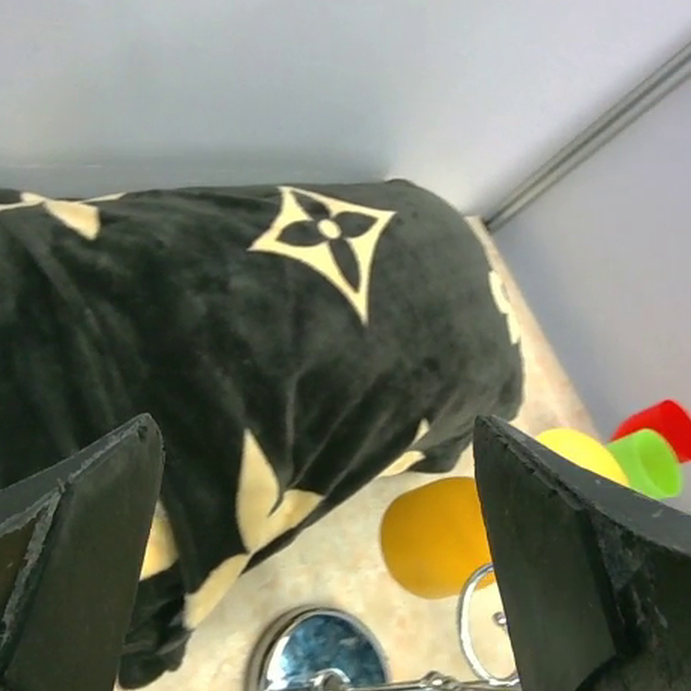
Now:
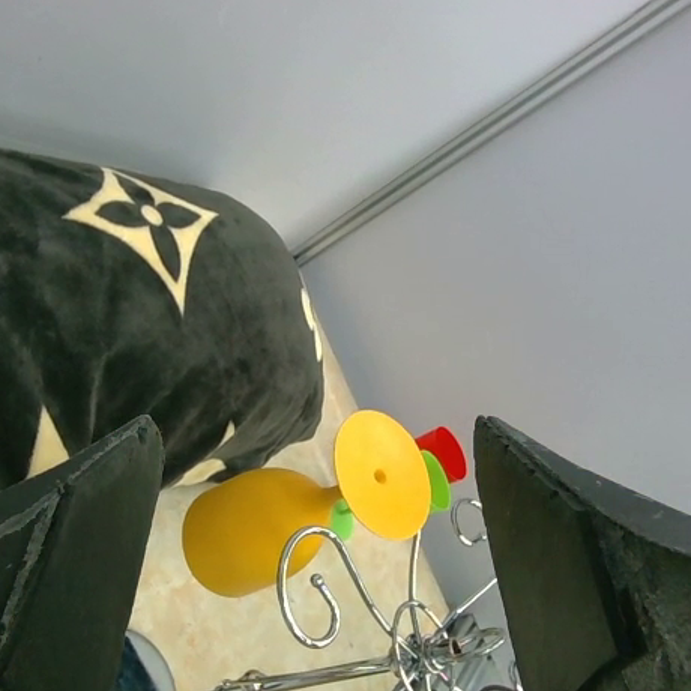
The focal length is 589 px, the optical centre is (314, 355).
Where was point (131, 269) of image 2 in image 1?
[313, 288]
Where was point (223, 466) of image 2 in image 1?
[421, 456]
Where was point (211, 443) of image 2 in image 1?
[405, 441]
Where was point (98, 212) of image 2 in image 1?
[279, 237]
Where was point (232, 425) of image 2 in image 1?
[425, 422]
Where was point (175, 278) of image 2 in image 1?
[355, 289]
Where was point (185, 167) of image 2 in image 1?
[363, 158]
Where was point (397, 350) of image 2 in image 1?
[611, 312]
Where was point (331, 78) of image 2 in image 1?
[507, 36]
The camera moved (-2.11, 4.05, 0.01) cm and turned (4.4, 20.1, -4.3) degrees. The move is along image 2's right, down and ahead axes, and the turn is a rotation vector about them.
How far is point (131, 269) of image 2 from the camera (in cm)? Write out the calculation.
Match in image 1: (313, 288)
Lens distortion: small
Without the rotation = (313, 288) rotated by (-4.4, -20.1, 4.3) degrees = (102, 323)
Shift in y = 323 - 269 = 54 px
Pixels from centre = 323 - 355 = -32 px
Depth = (focal length × move down - pixels from centre × move ahead) / shift = (589 × 4.05 - (-32) × 0.01) / 54 = (2385.45 - (-0.32)) / 54 = 2385.77 / 54 = 44.2 cm
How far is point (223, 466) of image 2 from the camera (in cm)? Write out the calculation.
Match in image 1: (421, 456)
Lens distortion: small
Without the rotation = (421, 456) rotated by (-4.4, -20.1, 4.3) degrees = (203, 504)
Shift in y = 504 - 466 = 38 px
Pixels from centre = 504 - 355 = 149 px
Depth = (focal length × move down - pixels from centre × move ahead) / shift = (589 × 4.05 - 149 × 0.01) / 38 = (2385.45 - 1.49) / 38 = 2383.96 / 38 = 62.7 cm
